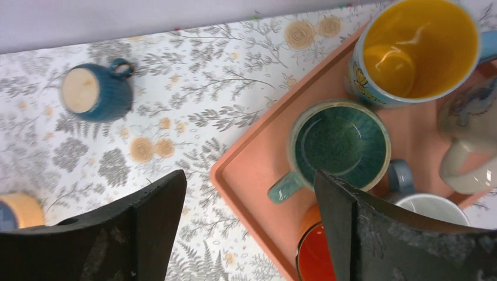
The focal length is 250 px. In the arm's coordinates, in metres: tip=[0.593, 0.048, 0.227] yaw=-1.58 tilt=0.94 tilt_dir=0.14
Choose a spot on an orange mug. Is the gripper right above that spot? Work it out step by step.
Orange mug: at (313, 260)
Going straight down, the gripper lands at: (281, 163)
Error right in the picture ≈ 0.039 m
Error up in the picture ≈ -0.101 m
Picture right, in the arm's axes = (cos(yaw), sin(yaw)) = (cos(-1.58), sin(-1.58)) = (-0.009, -1.000)
Picture up, in the arm's axes = (-sin(yaw), cos(yaw)) = (1.000, -0.009)
Move = error right × picture right + error up × picture up = 0.039 × (-0.009, -1.000) + (-0.101) × (1.000, -0.009) = (-0.101, -0.038) m
Target = tip + move = (0.593, 0.048) + (-0.101, -0.038) = (0.492, 0.010) m
Distance to move = √((-0.101)² + (-0.038)²) = 0.108 m
Lined up (within 0.02 m)? 0.108 ≥ 0.02, so no
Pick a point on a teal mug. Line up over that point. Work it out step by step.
Teal mug: at (339, 140)
Going straight down, the gripper lands at: (281, 163)
Error right in the picture ≈ 0.074 m
Error up in the picture ≈ 0.030 m
Picture right, in the arm's axes = (cos(yaw), sin(yaw)) = (cos(-1.58), sin(-1.58)) = (-0.009, -1.000)
Picture up, in the arm's axes = (-sin(yaw), cos(yaw)) = (1.000, -0.009)
Move = error right × picture right + error up × picture up = 0.074 × (-0.009, -1.000) + 0.030 × (1.000, -0.009) = (0.029, -0.074) m
Target = tip + move = (0.593, 0.048) + (0.029, -0.074) = (0.622, -0.026) m
Distance to move = √(0.029² + (-0.074)²) = 0.079 m
Lined up before the move (within 0.02 m)? 0.079 ≥ 0.02, so no
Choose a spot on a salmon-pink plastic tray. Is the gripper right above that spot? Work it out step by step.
Salmon-pink plastic tray: at (251, 167)
Going straight down, the gripper lands at: (281, 163)
Error right in the picture ≈ -0.040 m
Error up in the picture ≈ -0.004 m
Picture right, in the arm's axes = (cos(yaw), sin(yaw)) = (cos(-1.58), sin(-1.58)) = (-0.009, -1.000)
Picture up, in the arm's axes = (-sin(yaw), cos(yaw)) = (1.000, -0.009)
Move = error right × picture right + error up × picture up = -0.040 × (-0.009, -1.000) + (-0.004) × (1.000, -0.009) = (-0.004, 0.040) m
Target = tip + move = (0.593, 0.048) + (-0.004, 0.040) = (0.589, 0.088) m
Distance to move = √((-0.004)² + 0.040²) = 0.040 m
Lined up (within 0.02 m)? 0.040 ≥ 0.02, so no
